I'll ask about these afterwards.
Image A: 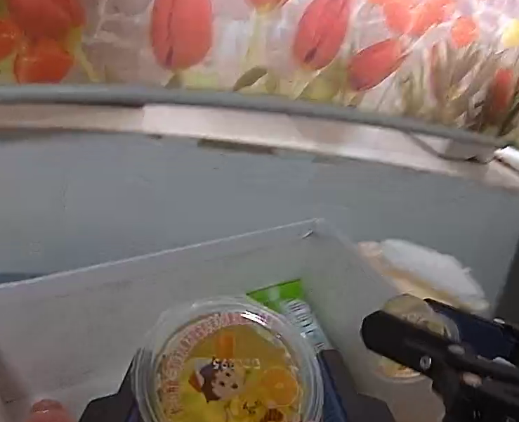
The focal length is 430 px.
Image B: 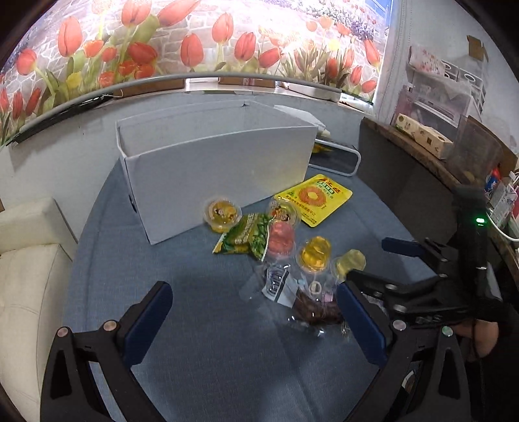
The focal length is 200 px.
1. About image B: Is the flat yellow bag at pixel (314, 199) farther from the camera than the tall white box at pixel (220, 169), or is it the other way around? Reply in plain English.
The flat yellow bag is more distant.
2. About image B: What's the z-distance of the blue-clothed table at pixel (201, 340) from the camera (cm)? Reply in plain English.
It's about 15.8cm away.
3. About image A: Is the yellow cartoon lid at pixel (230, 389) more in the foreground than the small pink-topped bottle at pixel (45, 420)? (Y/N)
Y
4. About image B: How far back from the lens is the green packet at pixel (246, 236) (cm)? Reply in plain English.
Maybe 22.2cm.
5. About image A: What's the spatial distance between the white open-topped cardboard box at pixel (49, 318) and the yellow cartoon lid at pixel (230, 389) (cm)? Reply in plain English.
20.2cm or so.
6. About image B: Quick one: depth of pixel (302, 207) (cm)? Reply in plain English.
I'd say 30.6cm.
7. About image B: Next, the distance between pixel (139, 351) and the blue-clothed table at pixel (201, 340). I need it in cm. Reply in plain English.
That's roughly 11.0cm.
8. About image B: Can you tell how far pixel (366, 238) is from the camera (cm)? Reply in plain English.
Looks like 28.3cm.
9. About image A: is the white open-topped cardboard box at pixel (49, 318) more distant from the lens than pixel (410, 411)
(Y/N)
N
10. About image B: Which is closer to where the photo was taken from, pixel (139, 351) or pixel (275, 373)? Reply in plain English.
Pixel (139, 351) is closer.
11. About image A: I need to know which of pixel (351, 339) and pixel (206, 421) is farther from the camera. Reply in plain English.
My answer is pixel (351, 339).
